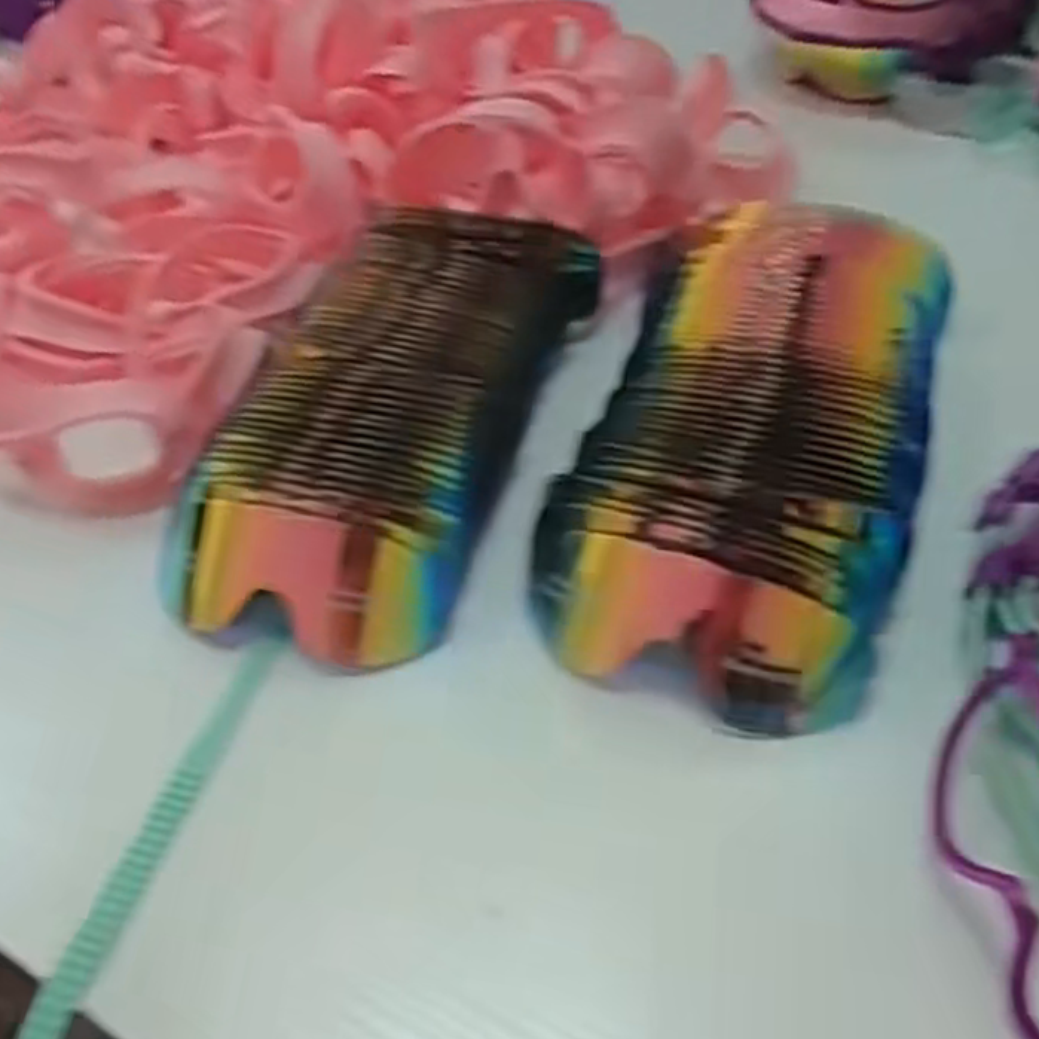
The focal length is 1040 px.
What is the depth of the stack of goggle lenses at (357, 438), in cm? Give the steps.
Opposite edges: (517, 217), (312, 658)
Physical size ≈ 22.2 cm
Size in pixels = sqrt((517 - 312)^2 + (658 - 217)^2) = 486 px
Distance from the camera = focal length * physical size / size in pixels = 1040 * 22.2 / 486 = 47.5 cm
